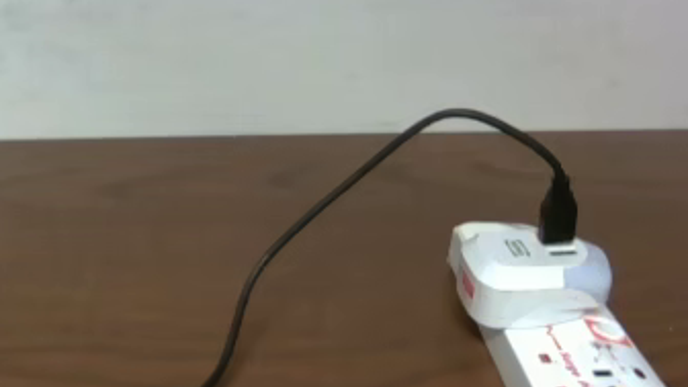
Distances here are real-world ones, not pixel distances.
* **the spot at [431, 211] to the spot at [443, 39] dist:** 0.168 m
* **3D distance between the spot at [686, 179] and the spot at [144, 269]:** 0.427 m
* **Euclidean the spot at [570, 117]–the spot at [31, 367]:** 0.504 m
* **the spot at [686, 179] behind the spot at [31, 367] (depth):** 0.243 m
